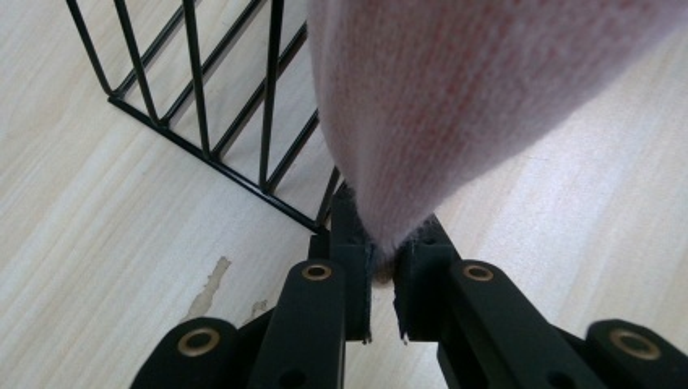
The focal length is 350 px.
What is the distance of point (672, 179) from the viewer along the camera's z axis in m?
0.17

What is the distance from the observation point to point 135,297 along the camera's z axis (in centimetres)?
16.7

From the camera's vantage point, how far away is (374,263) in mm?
89

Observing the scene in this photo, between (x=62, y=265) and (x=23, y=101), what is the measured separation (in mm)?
92

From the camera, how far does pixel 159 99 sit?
0.606 ft

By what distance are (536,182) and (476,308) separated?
136 mm

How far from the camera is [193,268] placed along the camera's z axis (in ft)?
0.56

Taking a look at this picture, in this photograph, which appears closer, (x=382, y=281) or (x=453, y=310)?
(x=453, y=310)

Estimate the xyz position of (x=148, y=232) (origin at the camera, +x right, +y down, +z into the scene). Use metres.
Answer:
(-0.096, 0.019, 0.172)

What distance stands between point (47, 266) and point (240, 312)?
0.10 m

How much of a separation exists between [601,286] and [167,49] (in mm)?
250

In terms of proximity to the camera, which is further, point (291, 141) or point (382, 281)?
point (291, 141)

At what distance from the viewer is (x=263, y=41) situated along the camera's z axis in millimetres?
189

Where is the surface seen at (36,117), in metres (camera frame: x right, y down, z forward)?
(-0.163, -0.041, 0.185)

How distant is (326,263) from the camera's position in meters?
0.08

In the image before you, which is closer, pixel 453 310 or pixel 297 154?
pixel 453 310

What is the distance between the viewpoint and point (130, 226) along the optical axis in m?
0.17

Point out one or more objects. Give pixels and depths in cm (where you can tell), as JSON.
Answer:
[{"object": "table", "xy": [90, 243], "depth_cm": 17.2}, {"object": "cloth", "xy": [453, 104]}]
